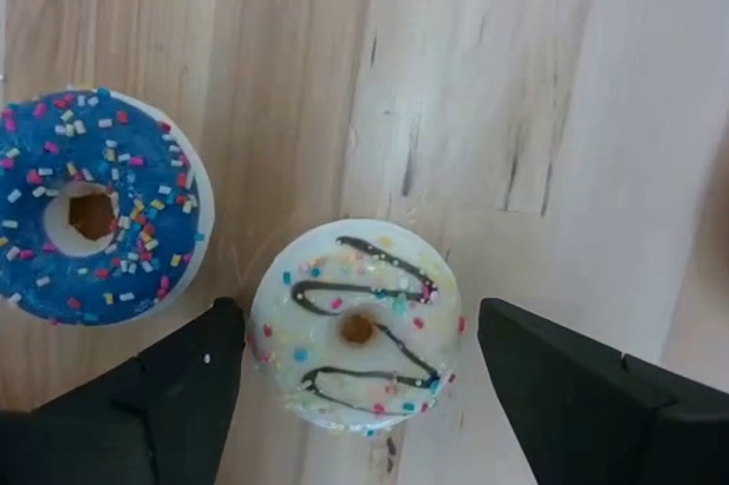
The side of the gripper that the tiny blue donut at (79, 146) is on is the left.
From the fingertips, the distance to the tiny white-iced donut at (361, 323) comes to 1.1 cm.
